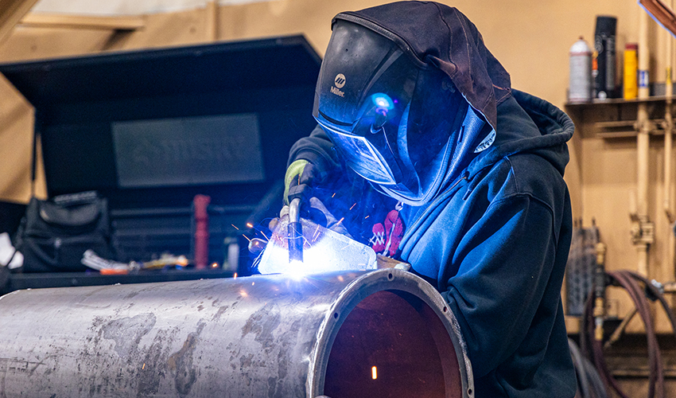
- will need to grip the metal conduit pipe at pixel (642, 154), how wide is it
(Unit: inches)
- about 1.1 in
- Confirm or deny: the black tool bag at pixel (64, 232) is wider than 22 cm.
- yep
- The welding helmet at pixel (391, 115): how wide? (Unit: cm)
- about 21.2 cm
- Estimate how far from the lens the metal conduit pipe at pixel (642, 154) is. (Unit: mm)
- about 2783 mm
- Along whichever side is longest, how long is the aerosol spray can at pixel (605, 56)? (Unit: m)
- about 0.238 m
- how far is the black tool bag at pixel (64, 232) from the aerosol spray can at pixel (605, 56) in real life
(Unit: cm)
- about 176.4 cm
